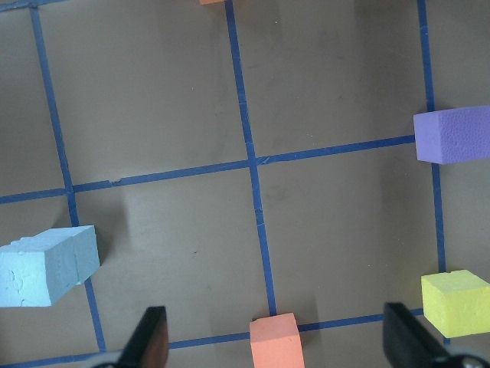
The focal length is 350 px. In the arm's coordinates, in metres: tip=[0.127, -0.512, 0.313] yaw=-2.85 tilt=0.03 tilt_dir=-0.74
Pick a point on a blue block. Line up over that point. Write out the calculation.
Blue block: at (43, 264)
Where the gripper would land: (259, 211)
Offset right in the picture ~ -0.226 m
Offset up in the picture ~ -0.036 m
Picture right, in the arm's axes = (cos(yaw), sin(yaw)) = (cos(-2.85), sin(-2.85)) = (-0.958, -0.287)
Picture up, in the arm's axes = (-sin(yaw), cos(yaw)) = (0.287, -0.958)
Move = offset right * picture right + offset up * picture up = -0.226 * (-0.958, -0.287) + (-0.036) * (0.287, -0.958) = (0.206, 0.099) m
Target = tip + move = (0.127, -0.512) + (0.206, 0.099) = (0.333, -0.413) m
Distance to move = sqrt(0.206**2 + 0.099**2) = 0.229 m
Lined up already (within 0.02 m)? 0.229 >= 0.02, so no
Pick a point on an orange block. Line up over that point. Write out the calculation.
Orange block: at (274, 335)
Where the gripper would land: (259, 211)
Offset right in the picture ~ 0.015 m
Offset up in the picture ~ -0.151 m
Picture right, in the arm's axes = (cos(yaw), sin(yaw)) = (cos(-2.85), sin(-2.85)) = (-0.958, -0.287)
Picture up, in the arm's axes = (-sin(yaw), cos(yaw)) = (0.287, -0.958)
Move = offset right * picture right + offset up * picture up = 0.015 * (-0.958, -0.287) + (-0.151) * (0.287, -0.958) = (-0.058, 0.140) m
Target = tip + move = (0.127, -0.512) + (-0.058, 0.140) = (0.069, -0.372) m
Distance to move = sqrt((-0.058)**2 + 0.140**2) = 0.152 m
Lined up already (within 0.02 m)? 0.152 >= 0.02, so no
